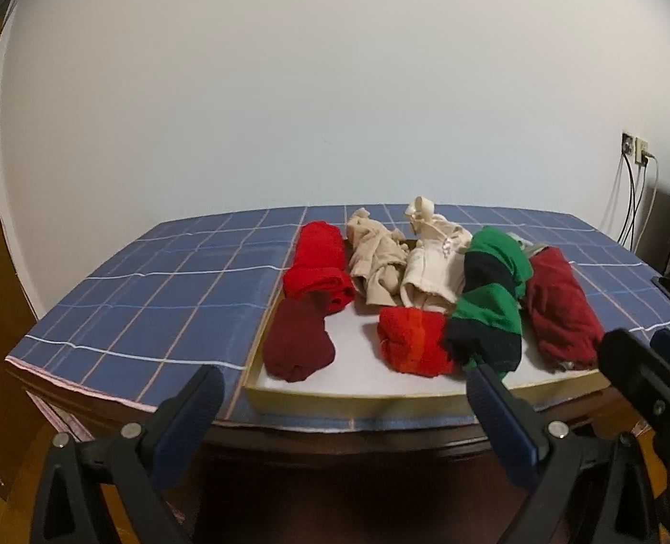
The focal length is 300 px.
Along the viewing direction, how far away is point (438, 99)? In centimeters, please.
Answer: 56.7 cm
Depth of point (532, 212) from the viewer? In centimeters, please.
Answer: 62.1 cm
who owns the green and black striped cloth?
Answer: Can't tell who owns it from the photo.
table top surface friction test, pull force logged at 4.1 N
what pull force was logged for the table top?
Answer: The logged pull force was 4.1 N.
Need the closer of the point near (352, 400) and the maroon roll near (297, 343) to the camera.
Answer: The point near (352, 400)
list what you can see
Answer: Rolled and bunched cloths in a shallow tray, a table with a blue checked tablecloth, a pale wall, a wall outlet with cords, and black gripper fingers.
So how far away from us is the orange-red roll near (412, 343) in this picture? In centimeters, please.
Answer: 20.4 cm
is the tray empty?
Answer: no, it has rolled cloths in it
